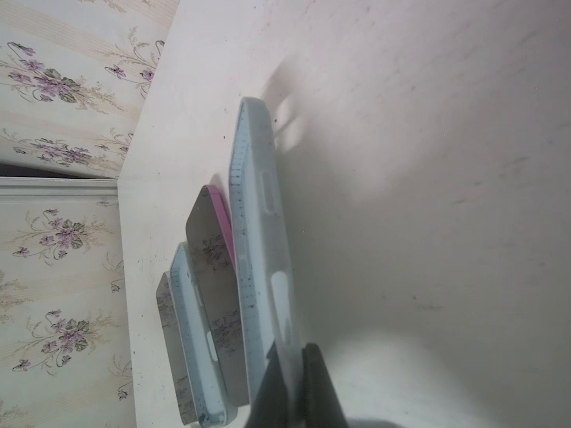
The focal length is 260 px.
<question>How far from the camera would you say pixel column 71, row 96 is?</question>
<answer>433 mm</answer>
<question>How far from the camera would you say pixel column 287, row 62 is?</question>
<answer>143 mm</answer>
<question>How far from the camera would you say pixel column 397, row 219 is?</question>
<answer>98 mm</answer>
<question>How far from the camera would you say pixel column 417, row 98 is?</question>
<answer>90 mm</answer>
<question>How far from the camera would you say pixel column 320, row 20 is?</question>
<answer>124 mm</answer>
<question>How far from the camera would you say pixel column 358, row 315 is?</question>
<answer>114 mm</answer>
